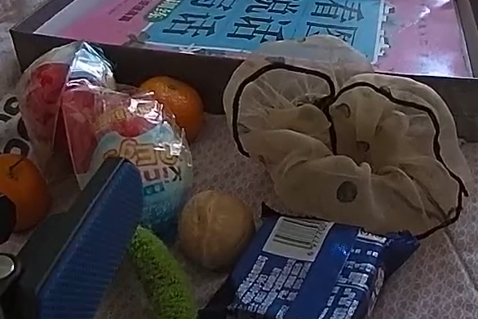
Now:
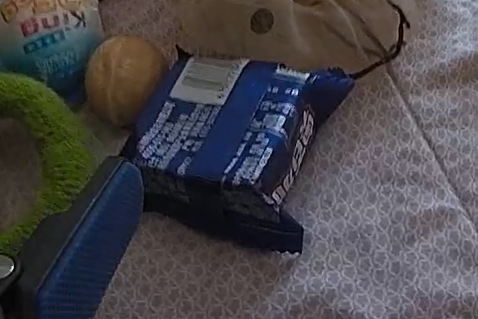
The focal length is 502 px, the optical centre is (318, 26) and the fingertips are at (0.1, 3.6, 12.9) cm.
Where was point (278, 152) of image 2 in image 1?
[361, 303]
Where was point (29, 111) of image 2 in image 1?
[141, 256]
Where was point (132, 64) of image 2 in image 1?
[226, 219]
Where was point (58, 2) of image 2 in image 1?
[159, 158]
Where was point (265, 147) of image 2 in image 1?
[352, 299]
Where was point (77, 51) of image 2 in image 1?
[173, 202]
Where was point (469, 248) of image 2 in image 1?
out of view
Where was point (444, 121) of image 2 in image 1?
out of view
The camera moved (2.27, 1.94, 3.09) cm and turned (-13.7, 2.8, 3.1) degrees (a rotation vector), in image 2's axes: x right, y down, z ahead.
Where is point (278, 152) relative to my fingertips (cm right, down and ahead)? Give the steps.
Match in image 1: (361, 303)
Lens distortion: too large to triangulate
Depth by eye: about 14.1 cm
Right of the camera = (x - centre x) * depth / focal length = (278 - 318) * 14.1 / 502 = -1.1 cm
Down from the camera = (y - centre y) * depth / focal length = (152 - 26) * 14.1 / 502 = 3.5 cm
Offset = (right, down, depth) - fingertips = (-1.1, 3.5, 14.1) - (0.1, 3.6, 12.9) = (-1.2, -0.1, 1.2) cm
Would the fingertips close on that exact spot? maybe
